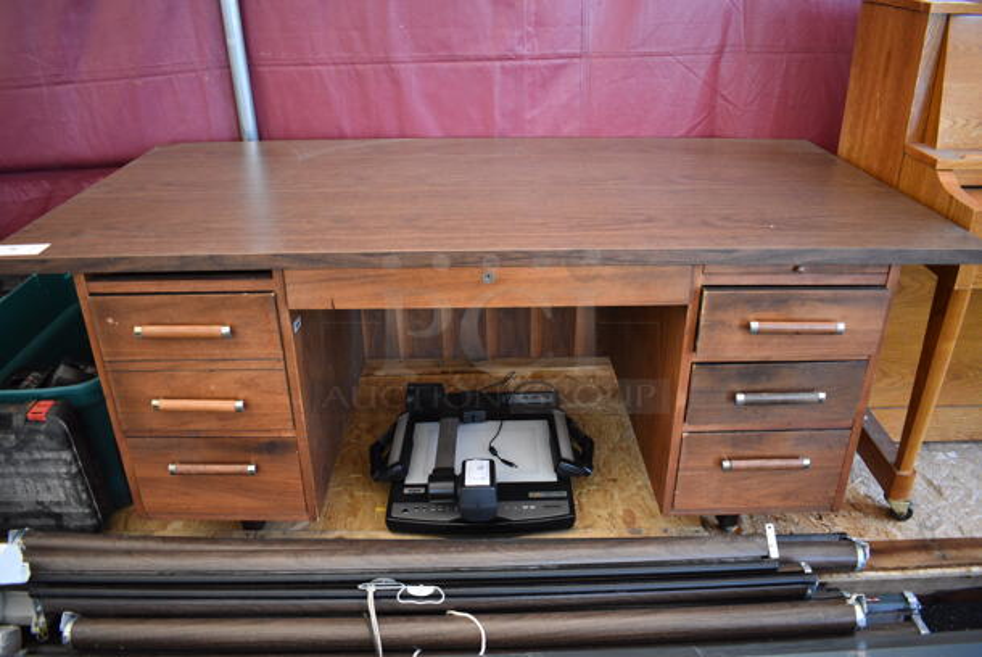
Prompt: For this image, determine the depth of the wooden furniture leg at 921,393. Use a full sentence.
Response: The wooden furniture leg at 921,393 is at a depth of 2.24m.

Prompt: Can you measure the surface at 783,493 to the desk drawer at 486,285? Use a full sentence.
Response: The distance separating the surface at 783,493 and the desk drawer at 486,285 is roughly 0.81m.

Prompt: Work out how far the wooden furniture leg at 921,393 is from the surface at 261,343. Use a full sentence.
Response: Taking depth into account, the wooden furniture leg at 921,393 and the surface at 261,343 are 1.40m apart.

Prompt: Give me the range from the camera to the desk drawer at 486,285. Use a full sentence.
Response: The camera is separated from the desk drawer at 486,285 by 2.03m.

Prompt: camera to the surface at 783,493 distance pls
Use a full sentence.
Response: The picture puts the surface at 783,493 at a depth of 2.25m.

Prompt: Please tell me the depth of the surface at 203,435 as seen from the camera. Use a full sentence.
Response: In this image, the depth of the surface at 203,435 is roughly 2.18m.

Prompt: Give the depth of the surface at 261,343 relative to the camera. Use a full sentence.
Response: The distance between the lens and the surface at 261,343 is 2.09m.

Prompt: Judging from the image, how far is the surface at 203,435 from the surface at 0,479? Use a full sentence.
Response: The actual distance between the surface at 203,435 and the surface at 0,479 is close to 0.46m.

